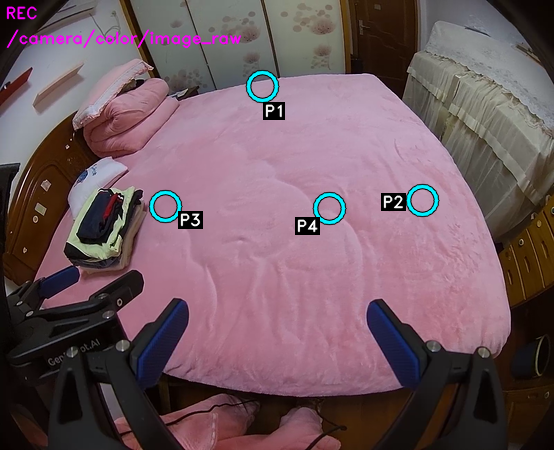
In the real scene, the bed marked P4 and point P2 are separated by 26 cm, point to point.
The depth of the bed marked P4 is 50 cm.
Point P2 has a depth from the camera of 46 cm.
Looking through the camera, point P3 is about 61 cm away.
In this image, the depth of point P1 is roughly 110 cm.
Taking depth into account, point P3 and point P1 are 102 cm apart.
